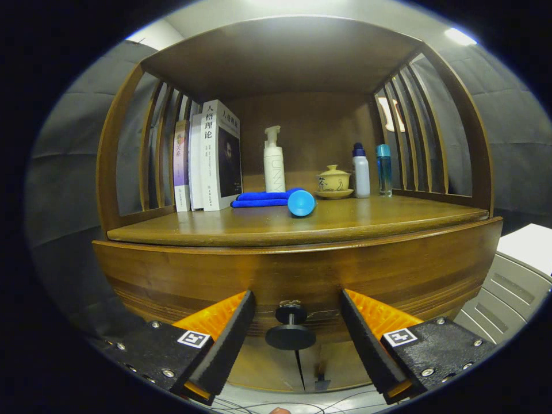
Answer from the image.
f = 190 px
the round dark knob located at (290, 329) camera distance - 3.8 in.
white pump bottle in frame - 1.
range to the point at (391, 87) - 12.3 in.
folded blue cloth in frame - 1.
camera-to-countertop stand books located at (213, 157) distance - 13.4 in.
